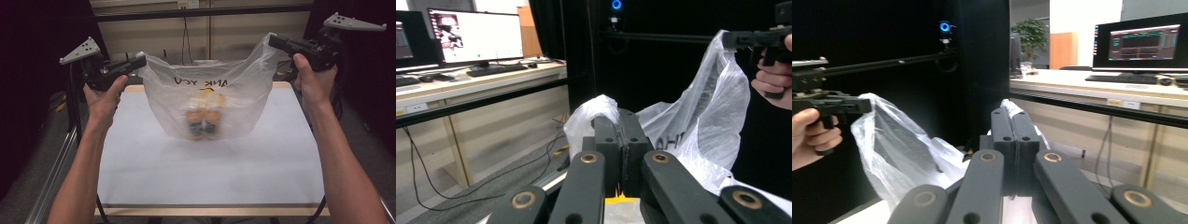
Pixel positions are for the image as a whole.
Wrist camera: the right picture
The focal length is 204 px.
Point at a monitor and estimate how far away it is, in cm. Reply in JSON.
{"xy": [1140, 44], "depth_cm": 140.9}
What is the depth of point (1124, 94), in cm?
121.5
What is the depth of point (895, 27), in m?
1.297
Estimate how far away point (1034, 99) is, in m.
1.278
